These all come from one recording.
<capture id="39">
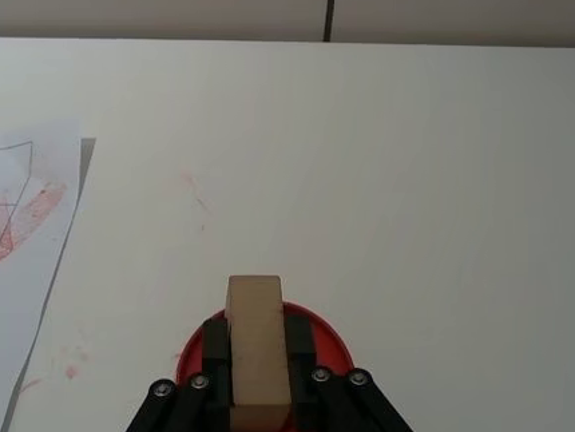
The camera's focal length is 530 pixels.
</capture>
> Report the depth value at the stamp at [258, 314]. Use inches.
Its depth is about 6.7 in.
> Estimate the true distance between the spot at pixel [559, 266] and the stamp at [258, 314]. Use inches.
About 5.8 in, straight-line.
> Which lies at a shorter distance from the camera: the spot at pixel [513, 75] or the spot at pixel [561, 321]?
The spot at pixel [561, 321], by the look of it.
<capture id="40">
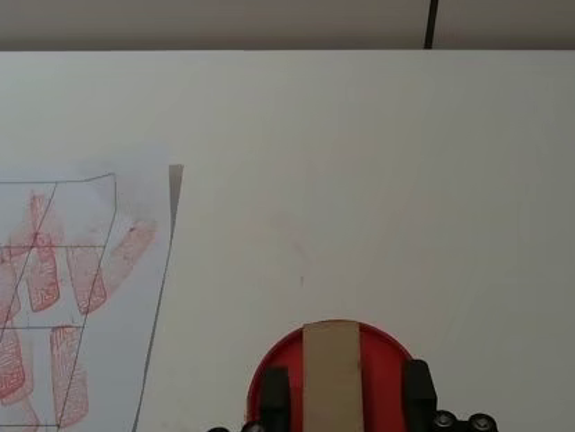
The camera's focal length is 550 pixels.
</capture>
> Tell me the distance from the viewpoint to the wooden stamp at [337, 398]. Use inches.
Depth: 6.4 in.
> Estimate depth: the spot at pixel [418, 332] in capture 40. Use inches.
Depth: 8.5 in.
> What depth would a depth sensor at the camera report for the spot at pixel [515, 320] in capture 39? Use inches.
Roughly 8.8 in from the viewpoint.
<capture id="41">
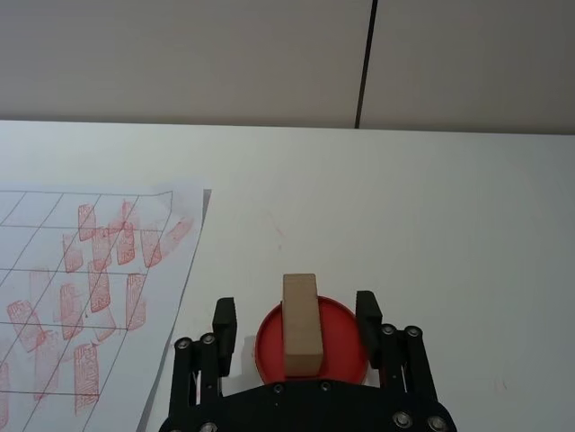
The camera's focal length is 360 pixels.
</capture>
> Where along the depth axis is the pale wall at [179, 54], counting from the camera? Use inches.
Somewhere near 12.4 in.
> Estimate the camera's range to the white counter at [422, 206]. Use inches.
Estimated at 11.2 in.
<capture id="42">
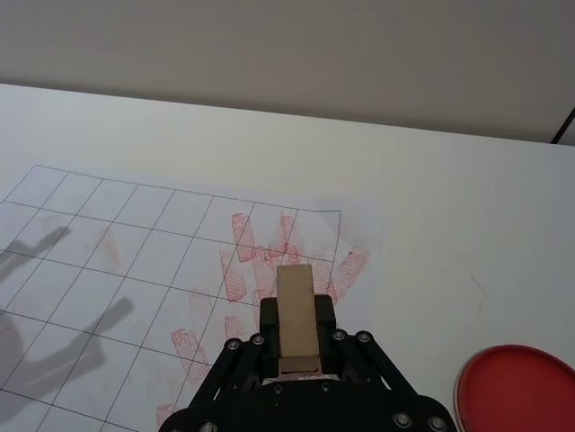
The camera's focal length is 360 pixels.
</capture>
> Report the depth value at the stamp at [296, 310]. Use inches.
About 6.5 in from the camera.
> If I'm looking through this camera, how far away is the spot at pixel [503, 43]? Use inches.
I'd say 9.2 in.
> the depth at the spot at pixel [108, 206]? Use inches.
Its depth is about 10.8 in.
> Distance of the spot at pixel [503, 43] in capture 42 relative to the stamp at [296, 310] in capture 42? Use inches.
Approximately 8.7 in.
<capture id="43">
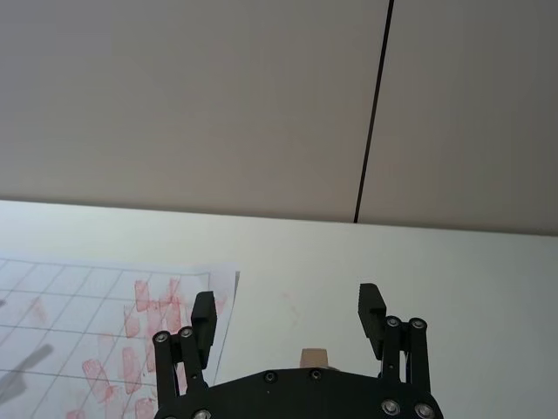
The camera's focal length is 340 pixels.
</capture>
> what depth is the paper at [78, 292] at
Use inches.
Looks like 13.5 in.
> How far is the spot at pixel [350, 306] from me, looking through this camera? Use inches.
About 13.0 in from the camera.
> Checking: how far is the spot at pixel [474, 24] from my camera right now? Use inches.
It's 11.3 in away.
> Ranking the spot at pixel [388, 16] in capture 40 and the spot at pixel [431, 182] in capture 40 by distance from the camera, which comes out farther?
The spot at pixel [388, 16] in capture 40 is the farther one.
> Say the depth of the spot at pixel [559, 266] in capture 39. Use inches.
That's 9.5 in.
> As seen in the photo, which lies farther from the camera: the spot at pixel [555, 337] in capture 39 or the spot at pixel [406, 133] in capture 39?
Farther: the spot at pixel [406, 133] in capture 39
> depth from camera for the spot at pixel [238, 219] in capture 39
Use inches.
That's 9.7 in.
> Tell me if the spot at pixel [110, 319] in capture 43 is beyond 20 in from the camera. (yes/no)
no
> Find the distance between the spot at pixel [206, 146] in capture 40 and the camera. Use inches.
The spot at pixel [206, 146] in capture 40 sits about 11.0 in away.
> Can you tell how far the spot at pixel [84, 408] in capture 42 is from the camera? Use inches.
Looks like 7.4 in.
